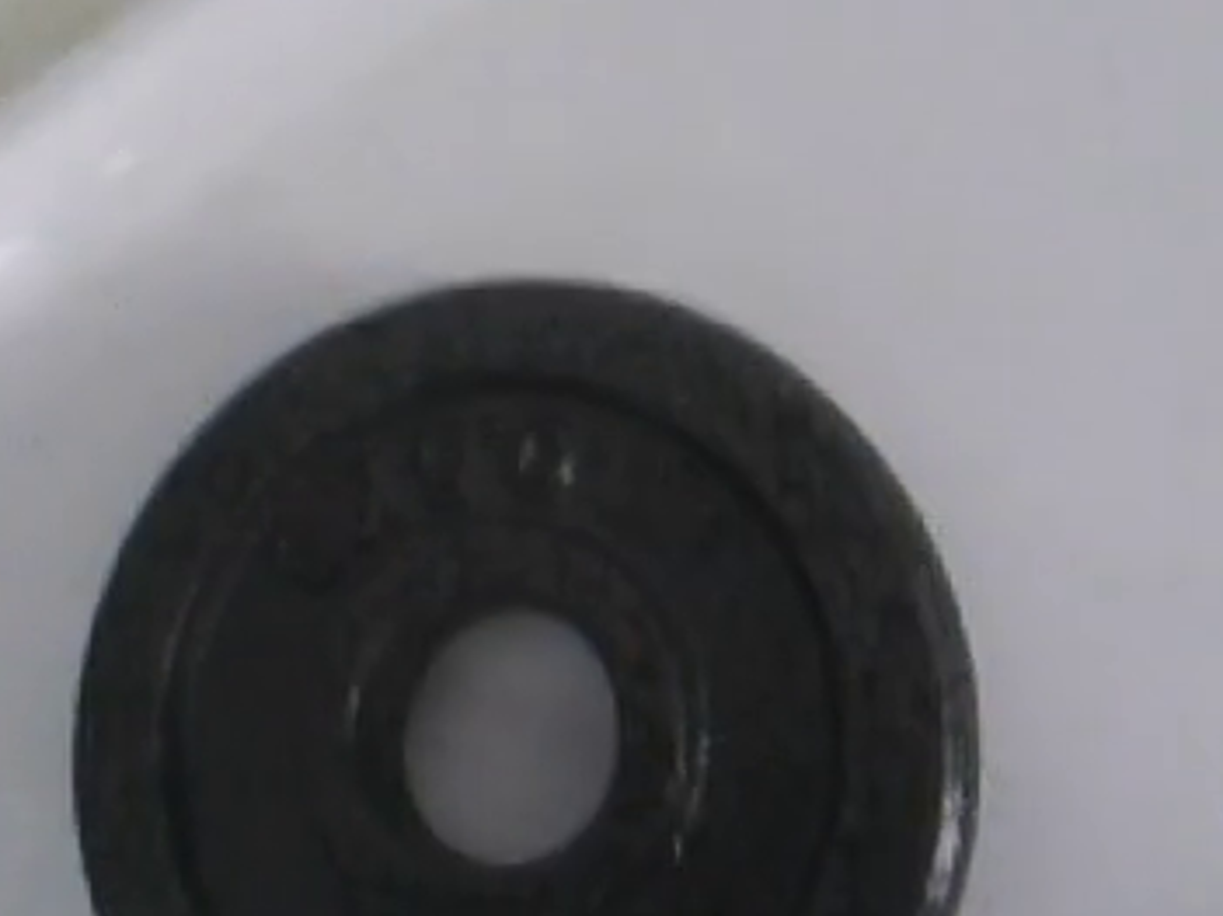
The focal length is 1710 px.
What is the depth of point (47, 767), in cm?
19.3
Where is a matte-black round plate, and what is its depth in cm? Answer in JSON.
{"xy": [273, 778], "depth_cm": 17.2}
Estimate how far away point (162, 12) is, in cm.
19.8
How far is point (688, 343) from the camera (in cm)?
16.8
